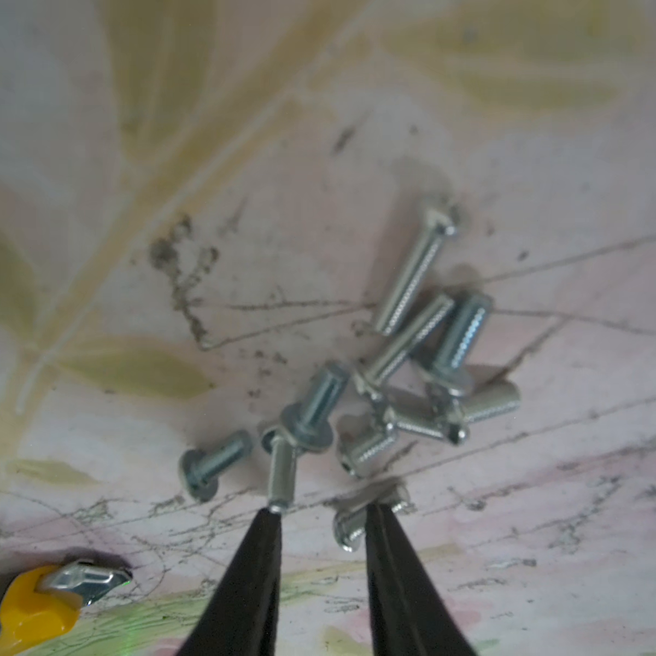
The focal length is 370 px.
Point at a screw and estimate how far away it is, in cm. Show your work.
Position in the image: (200, 468)
Edges: (185, 490), (234, 432)
Size in pixels = √((234 - 185)² + (490 - 432)²) = 76 px
Real size ≈ 1.9 cm
Distance from the camera = focal length × real size / size in pixels = 370 × 1.9 / 76 = 9.2 cm
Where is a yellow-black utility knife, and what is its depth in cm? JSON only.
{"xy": [25, 609], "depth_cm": 12.2}
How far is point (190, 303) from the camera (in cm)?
6.4
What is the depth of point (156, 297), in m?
0.064
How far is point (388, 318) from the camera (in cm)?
6.4
